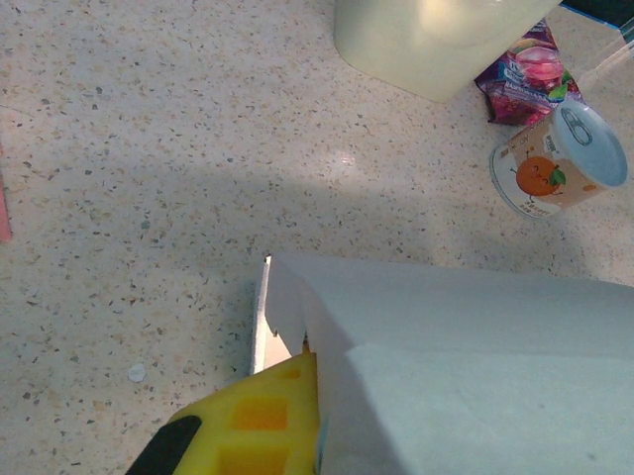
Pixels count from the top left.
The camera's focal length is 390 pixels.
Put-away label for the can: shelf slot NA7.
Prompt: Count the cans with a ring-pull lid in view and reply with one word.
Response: One

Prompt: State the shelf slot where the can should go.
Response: The can should go in shelf slot NA7.

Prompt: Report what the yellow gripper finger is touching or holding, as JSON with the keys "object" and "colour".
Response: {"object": "box", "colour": "white"}

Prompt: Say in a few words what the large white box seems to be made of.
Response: Thin cardboard

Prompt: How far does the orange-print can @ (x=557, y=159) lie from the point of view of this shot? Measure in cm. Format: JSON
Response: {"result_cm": 27.4}

